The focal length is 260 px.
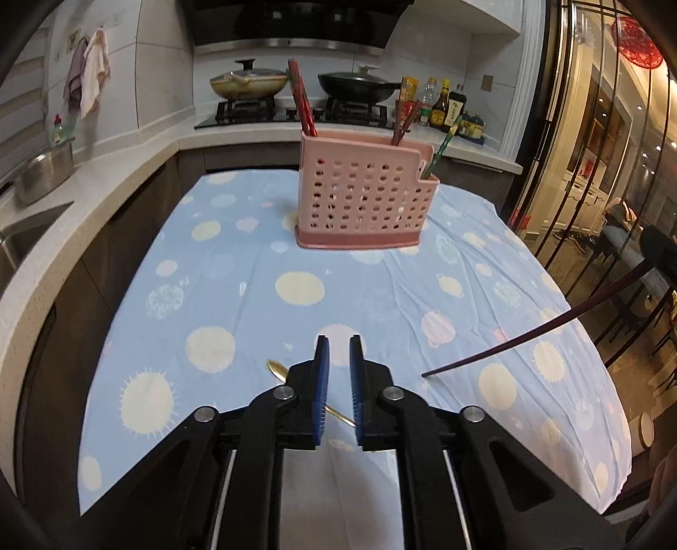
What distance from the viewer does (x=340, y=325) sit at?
25.7 centimetres

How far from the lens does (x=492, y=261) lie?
381 mm

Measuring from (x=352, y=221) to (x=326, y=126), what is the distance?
0.571 meters

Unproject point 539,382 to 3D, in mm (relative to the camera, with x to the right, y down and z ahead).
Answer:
(234, 125, 217)

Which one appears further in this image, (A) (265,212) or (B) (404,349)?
(A) (265,212)

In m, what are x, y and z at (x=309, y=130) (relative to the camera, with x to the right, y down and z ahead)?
(-0.036, -0.171, 0.276)

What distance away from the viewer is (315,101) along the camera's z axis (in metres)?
1.074

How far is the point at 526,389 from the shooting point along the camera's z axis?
8.34 inches

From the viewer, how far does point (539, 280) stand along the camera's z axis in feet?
1.199

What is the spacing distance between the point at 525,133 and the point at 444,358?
115.2 centimetres

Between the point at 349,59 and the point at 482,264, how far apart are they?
1.197 metres

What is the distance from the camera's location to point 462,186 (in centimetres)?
91.0

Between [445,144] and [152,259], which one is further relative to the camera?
[445,144]

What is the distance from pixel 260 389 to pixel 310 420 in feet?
0.481

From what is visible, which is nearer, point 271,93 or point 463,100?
point 271,93

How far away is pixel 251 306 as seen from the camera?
25.7 cm

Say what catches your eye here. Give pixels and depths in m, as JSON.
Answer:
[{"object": "tablecloth", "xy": [237, 271], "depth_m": 0.292}, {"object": "gold spoon", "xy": [277, 369], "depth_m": 0.207}]

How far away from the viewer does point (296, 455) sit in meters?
0.159
